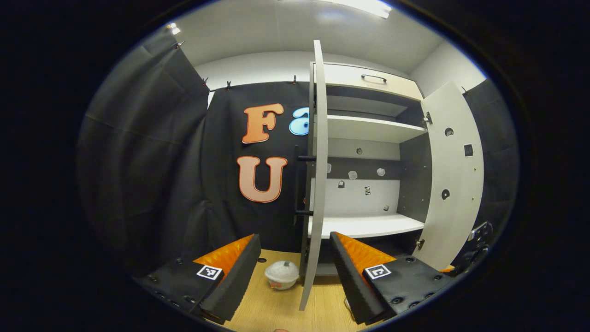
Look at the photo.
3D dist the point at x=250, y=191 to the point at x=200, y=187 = 0.332 meters
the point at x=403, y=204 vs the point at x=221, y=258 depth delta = 0.490 meters
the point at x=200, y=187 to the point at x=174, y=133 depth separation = 0.198 meters
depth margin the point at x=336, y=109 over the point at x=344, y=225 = 0.212 meters
